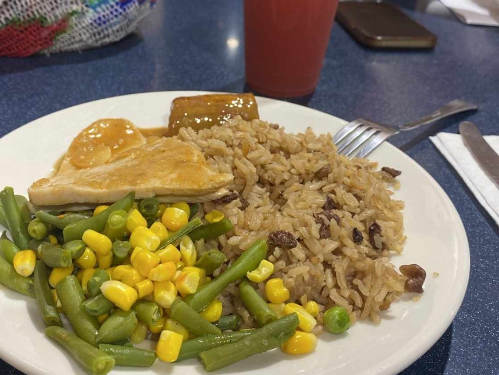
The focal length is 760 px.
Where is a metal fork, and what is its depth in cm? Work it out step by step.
Pixel: (378, 133)
Edge pixels: (336, 145), (476, 104)
Apparent size = sqrt((476 - 336)^2 + (145 - 104)^2) = 146 px
True size: about 8.5 cm
Distance from the camera = focal length * true size / apparent size = 760 * 8.5 / 146 = 44.2 cm
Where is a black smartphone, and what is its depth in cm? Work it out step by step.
Pixel: (382, 24)
Edge pixels: (338, 10), (435, 42)
Apparent size = sqrt((435 - 338)^2 + (42 - 10)^2) = 102 px
True size: about 8.6 cm
Distance from the camera = focal length * true size / apparent size = 760 * 8.6 / 102 = 64.1 cm
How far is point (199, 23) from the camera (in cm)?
65.4
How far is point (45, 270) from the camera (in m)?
0.35
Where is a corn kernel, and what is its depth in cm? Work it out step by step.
Pixel: (300, 343)
Edge pixels: (282, 348), (317, 338)
Apparent size = sqrt((317 - 282)^2 + (348 - 338)^2) = 36 px
True size: about 1.6 cm
Distance from the camera = focal length * true size / apparent size = 760 * 1.6 / 36 = 33.8 cm
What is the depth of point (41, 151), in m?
0.42
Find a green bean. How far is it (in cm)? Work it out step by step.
Pixel: (251, 344)
Edge pixels: (203, 364), (299, 322)
Apparent size = sqrt((299 - 203)^2 + (364 - 322)^2) = 105 px
True size: about 4.5 cm
Distance from the camera = focal length * true size / apparent size = 760 * 4.5 / 105 = 32.6 cm
